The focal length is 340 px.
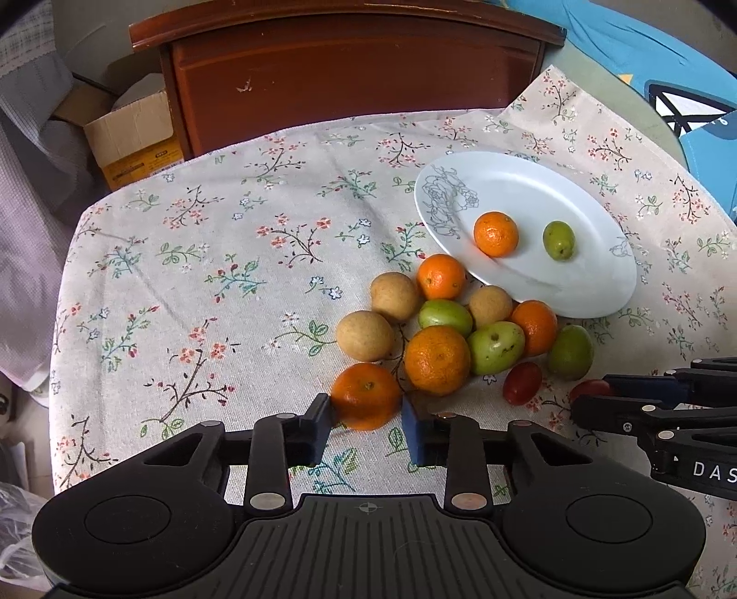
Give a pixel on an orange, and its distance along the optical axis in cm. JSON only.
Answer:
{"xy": [366, 392], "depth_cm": 14.4}

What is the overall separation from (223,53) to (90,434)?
31.7 centimetres

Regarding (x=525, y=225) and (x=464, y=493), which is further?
(x=525, y=225)

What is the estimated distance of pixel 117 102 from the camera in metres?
0.391

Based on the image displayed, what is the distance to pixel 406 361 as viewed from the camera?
0.170m

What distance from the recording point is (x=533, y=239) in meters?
0.252

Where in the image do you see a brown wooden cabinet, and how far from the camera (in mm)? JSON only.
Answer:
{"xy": [350, 79], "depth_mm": 293}

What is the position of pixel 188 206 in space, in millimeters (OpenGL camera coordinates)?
(-158, 98, -259)

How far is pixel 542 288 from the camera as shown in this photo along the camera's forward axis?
0.216 meters

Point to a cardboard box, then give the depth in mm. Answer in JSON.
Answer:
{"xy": [134, 143], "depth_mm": 332}

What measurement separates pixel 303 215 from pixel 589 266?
0.236 m

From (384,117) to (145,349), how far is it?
1.088ft

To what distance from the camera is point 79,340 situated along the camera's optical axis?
0.177m

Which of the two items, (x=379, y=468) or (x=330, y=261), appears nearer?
(x=379, y=468)

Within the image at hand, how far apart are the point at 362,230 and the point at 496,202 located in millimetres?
126

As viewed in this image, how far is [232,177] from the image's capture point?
28.1 centimetres

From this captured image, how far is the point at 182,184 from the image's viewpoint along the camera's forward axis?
27.3 cm

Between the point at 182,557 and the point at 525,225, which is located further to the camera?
the point at 525,225

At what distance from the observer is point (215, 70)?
9.07 inches

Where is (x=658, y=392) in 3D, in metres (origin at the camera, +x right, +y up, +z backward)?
(0.163, -0.042, -0.139)

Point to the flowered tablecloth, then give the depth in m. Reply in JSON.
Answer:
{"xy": [207, 286], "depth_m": 0.212}
